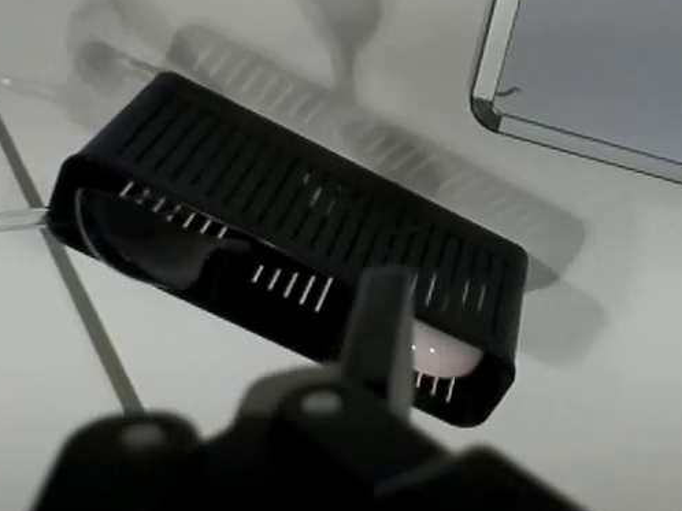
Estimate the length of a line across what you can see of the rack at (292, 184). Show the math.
Actual size ≈ 25.0 cm
Edge pixels: (88, 142), (515, 356)
Size in pixels = √((515 - 88)² + (356 - 142)²) = 478 px
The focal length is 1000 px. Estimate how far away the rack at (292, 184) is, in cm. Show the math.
Distance from the camera = focal length · actual size / size in pixels = 1000 · 25.0 / 478 = 52.3 cm
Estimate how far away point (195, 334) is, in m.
0.72
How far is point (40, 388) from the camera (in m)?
0.77
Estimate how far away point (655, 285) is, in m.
0.64
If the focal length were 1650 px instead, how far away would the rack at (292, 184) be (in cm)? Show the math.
Distance from the camera = focal length · actual size / size in pixels = 1650 · 25.0 / 478 = 86.3 cm
